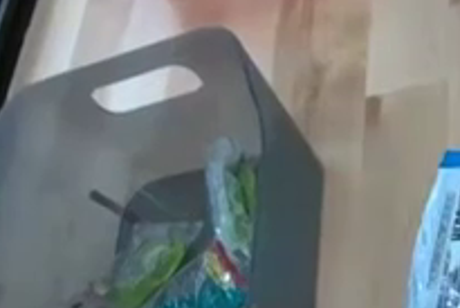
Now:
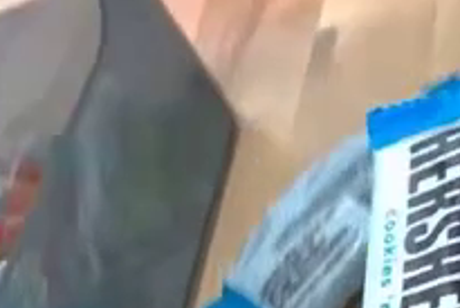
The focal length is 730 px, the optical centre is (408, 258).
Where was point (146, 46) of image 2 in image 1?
[279, 137]
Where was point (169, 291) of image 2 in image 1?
[305, 284]
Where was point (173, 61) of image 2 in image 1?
[290, 140]
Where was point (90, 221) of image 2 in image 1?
[272, 253]
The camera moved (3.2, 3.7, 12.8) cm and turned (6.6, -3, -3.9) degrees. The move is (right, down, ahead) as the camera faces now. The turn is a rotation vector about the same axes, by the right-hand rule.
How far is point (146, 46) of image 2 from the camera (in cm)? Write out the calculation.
In image 1: (279, 137)
Lens distortion: small
With the camera's turn undone = (279, 137) rotated by (-6.6, 3, 3.9) degrees = (325, 216)
Parallax in x = 325 − 146 = 179 px
Pixels from centre = 325 − 408 = -83 px
Depth = (focal length × move right − pixels from centre × move ahead) / parallax = (730 × 3.2 − (-83) × 12.8) / 179 = (2336 − (-1062.4)) / 179 = 3398.4 / 179 = 19.0 cm
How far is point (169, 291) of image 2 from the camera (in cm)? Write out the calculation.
In image 1: (305, 284)
Lens distortion: small
With the camera's turn undone = (305, 284) rotated by (-6.6, 3, 3.9) degrees = (338, 363)
Parallax in x = 338 − 169 = 169 px
Pixels from centre = 338 − 408 = -70 px
Depth = (focal length × move right − pixels from centre × move ahead) / parallax = (730 × 3.2 − (-70) × 12.8) / 169 = (2336 − (-896)) / 169 = 3232 / 169 = 19.1 cm
